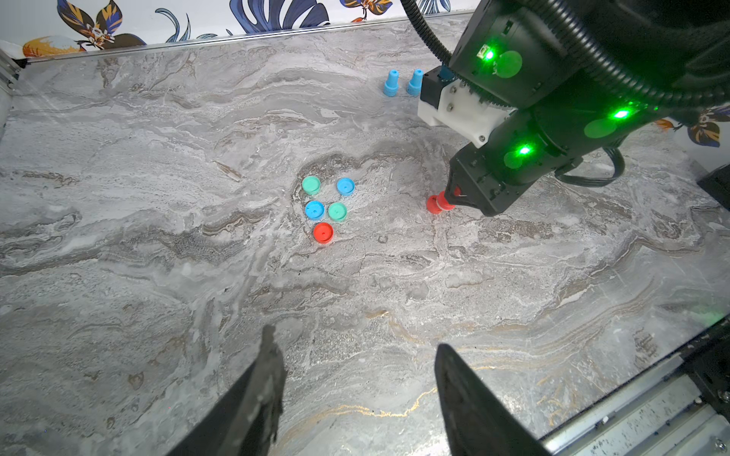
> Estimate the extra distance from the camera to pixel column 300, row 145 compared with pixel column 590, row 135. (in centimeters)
around 24.2 centimeters
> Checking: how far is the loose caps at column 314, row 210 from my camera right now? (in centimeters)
around 35.5 centimeters
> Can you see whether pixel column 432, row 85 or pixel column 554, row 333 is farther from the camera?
pixel column 554, row 333
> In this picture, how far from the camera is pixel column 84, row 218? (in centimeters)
around 32.4 centimeters
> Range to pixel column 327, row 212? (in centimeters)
around 35.8 centimeters
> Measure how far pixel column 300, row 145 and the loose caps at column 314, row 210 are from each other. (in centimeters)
around 11.5 centimeters
